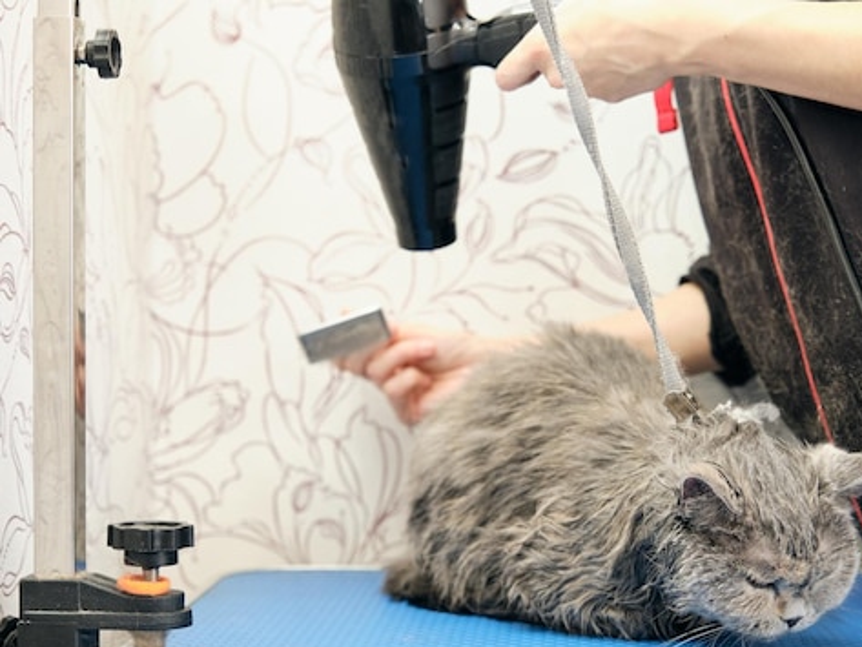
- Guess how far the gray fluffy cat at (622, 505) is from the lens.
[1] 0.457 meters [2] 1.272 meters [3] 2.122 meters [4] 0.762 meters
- [2]
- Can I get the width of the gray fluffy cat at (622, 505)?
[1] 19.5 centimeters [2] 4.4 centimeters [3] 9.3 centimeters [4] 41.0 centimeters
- [1]
